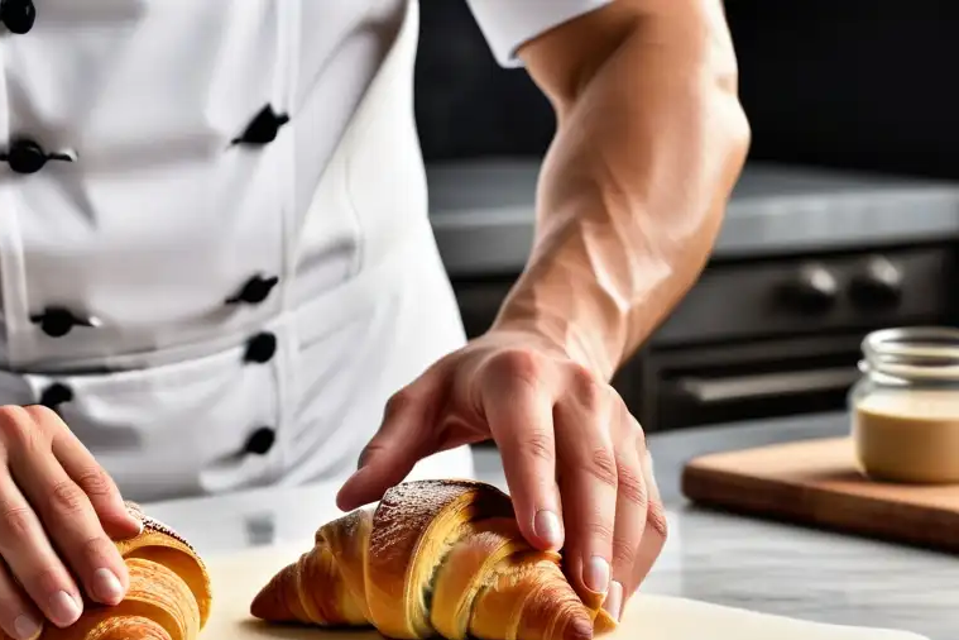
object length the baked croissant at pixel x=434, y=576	0.14 m.
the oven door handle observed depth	2.81 m.
